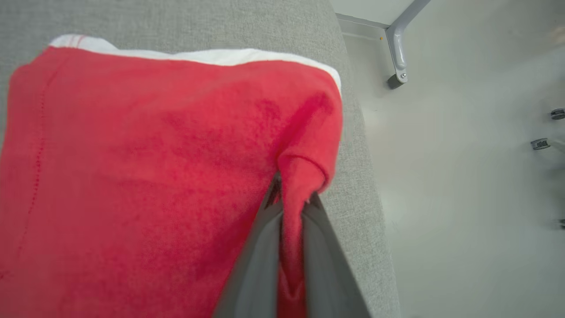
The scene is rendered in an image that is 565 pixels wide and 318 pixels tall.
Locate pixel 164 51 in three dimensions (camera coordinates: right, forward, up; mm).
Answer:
(-82, 149, 74)

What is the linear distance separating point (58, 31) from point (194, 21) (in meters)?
0.09

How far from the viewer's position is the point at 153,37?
149 mm

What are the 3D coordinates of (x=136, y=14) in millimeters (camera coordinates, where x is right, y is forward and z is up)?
(-102, 148, 101)

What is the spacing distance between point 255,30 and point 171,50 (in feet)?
0.23

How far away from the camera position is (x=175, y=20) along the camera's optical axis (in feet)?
0.52

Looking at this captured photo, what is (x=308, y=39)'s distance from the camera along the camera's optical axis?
194 millimetres

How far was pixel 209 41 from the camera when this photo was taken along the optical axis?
16.2 cm

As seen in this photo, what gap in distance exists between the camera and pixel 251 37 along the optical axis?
0.576 feet

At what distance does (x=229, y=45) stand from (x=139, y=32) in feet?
0.20

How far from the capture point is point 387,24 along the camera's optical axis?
69.9 centimetres

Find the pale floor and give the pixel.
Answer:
(463,176)

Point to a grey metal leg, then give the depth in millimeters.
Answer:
(397, 49), 696 millimeters

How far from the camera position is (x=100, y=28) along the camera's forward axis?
0.452 feet

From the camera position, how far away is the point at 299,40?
19.1cm
